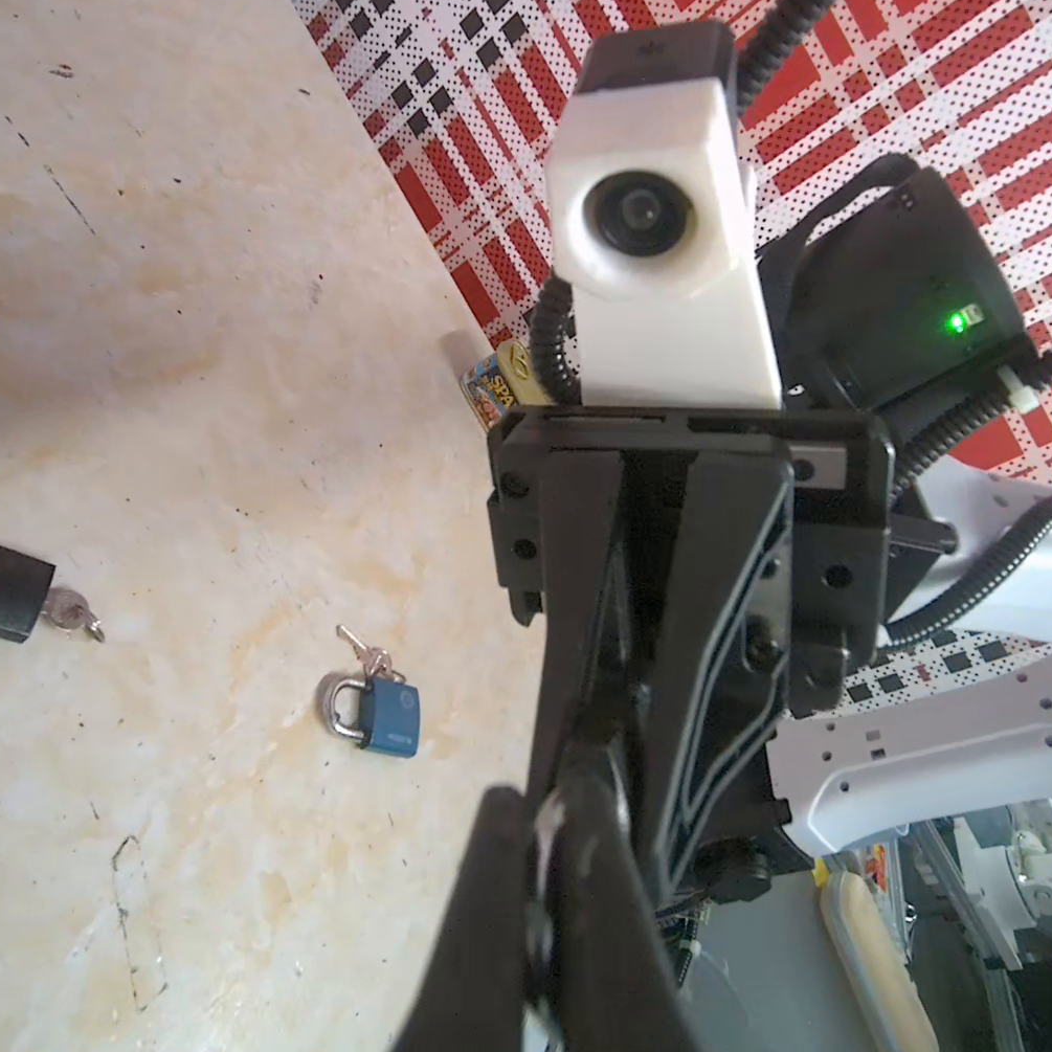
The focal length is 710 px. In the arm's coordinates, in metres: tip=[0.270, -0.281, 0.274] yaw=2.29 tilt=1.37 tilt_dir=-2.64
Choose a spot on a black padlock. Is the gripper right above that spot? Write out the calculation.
Black padlock: pixel (7, 582)
Going straight down, the gripper lands: left of the picture
Error right in the picture ≈ -0.039 m (measured in the arm's xy plane; from this camera angle, the point appears right of the landing spot)
Error up in the picture ≈ 0.134 m
Picture right, in the arm's axes = (cos(yaw), sin(yaw)) = (cos(2.29), sin(2.29)) = (-0.659, 0.752)
Picture up, in the arm's axes = (-sin(yaw), cos(yaw)) = (-0.752, -0.659)
Move = error right · picture right + error up · picture up = -0.039 · (-0.659, 0.752) + 0.134 · (-0.752, -0.659) = (-0.075, -0.118) m
Goal = tip + move = (0.270, -0.281) + (-0.075, -0.118) = (0.195, -0.399) m
Distance to move = √((-0.075)² + (-0.118)²) = 0.140 m
Lined up (within 0.02 m)? 0.140 ≥ 0.02, so no
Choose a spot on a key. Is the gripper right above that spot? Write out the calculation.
Key: pixel (63, 608)
Going straight down, the gripper lands: left of the picture
Error right in the picture ≈ -0.016 m (measured in the arm's xy plane; from this camera angle, the point appears right of the landing spot)
Error up in the picture ≈ 0.138 m
Picture right, in the arm's axes = (cos(yaw), sin(yaw)) = (cos(2.29), sin(2.29)) = (-0.659, 0.752)
Picture up, in the arm's axes = (-sin(yaw), cos(yaw)) = (-0.752, -0.659)
Move = error right · picture right + error up · picture up = -0.016 · (-0.659, 0.752) + 0.138 · (-0.752, -0.659) = (-0.093, -0.103) m
Goal = tip + move = (0.270, -0.281) + (-0.093, -0.103) = (0.177, -0.384) m
Distance to move = √((-0.093)² + (-0.103)²) = 0.139 m
Lined up (within 0.02 m)? 0.139 ≥ 0.02, so no
